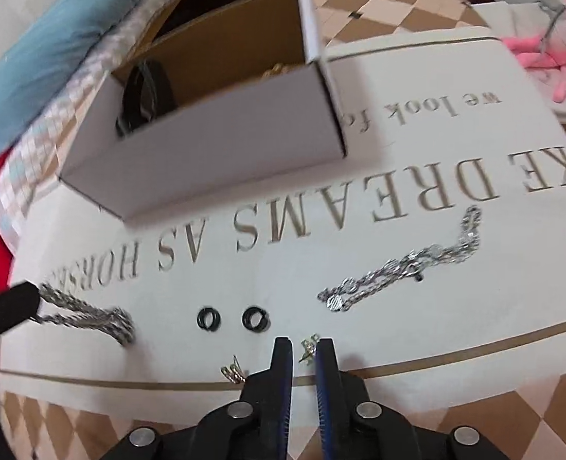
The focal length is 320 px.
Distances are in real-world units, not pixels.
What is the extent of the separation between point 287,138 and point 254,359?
117mm

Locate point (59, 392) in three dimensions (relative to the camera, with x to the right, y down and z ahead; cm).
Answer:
(-19.0, 12.7, 19.0)

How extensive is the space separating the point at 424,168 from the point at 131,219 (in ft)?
0.684

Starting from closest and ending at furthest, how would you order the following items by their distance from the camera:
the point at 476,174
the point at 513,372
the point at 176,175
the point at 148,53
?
the point at 513,372, the point at 476,174, the point at 176,175, the point at 148,53

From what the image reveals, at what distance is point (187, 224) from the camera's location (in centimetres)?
20.4

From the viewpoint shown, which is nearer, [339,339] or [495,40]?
[339,339]

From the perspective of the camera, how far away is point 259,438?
68mm

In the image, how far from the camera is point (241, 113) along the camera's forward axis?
14.8cm

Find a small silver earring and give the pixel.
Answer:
[309,347]

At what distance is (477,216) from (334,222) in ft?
0.250

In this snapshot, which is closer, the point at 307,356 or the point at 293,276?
the point at 307,356

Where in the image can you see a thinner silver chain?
(408, 265)

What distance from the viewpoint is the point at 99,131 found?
212 mm

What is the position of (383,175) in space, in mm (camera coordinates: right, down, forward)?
(55, -31, 169)

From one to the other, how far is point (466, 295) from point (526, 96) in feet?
0.510

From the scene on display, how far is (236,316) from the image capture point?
0.164 meters

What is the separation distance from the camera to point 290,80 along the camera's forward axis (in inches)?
5.14

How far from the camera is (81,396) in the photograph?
7.09 inches

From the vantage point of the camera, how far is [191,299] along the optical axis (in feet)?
0.587
